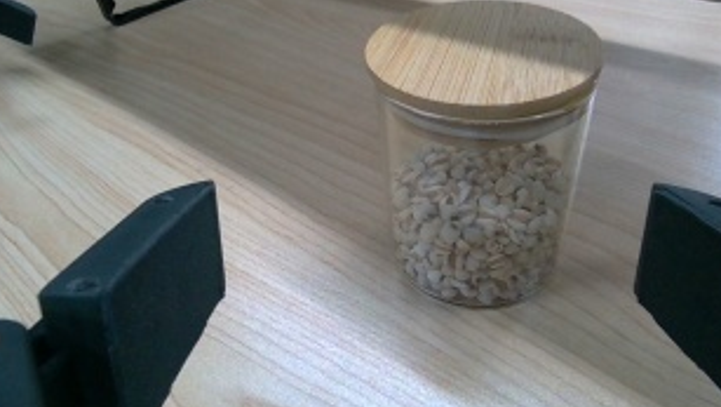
How long is the jar at (482, 161) in reality?
It measures roughly 101 millimetres.
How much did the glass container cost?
The photo doesn't show a price, so I can't tell what it cost.
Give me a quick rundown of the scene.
A clear jar with a round wooden lid stands on a light wood-grain table, partly filled with small pale pieces that look like grains or seeds. Dark gripper fingers are visible at the left and right, and parts of some dark objects show at the top left.
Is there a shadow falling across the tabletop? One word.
Yes
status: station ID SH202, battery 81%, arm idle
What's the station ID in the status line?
The station ID is SH202.
